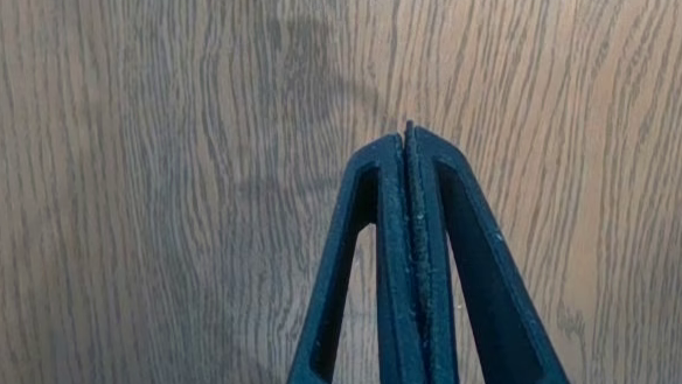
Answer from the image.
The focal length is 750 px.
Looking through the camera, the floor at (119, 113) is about 43 cm away.
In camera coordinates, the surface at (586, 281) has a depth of 47 cm.
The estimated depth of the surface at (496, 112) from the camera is 43 cm.
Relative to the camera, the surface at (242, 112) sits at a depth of 43 cm.
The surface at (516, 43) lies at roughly 41 cm from the camera.
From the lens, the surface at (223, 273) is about 46 cm away.
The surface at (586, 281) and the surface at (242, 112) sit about 24 cm from each other.
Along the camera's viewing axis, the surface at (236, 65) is 42 cm out.
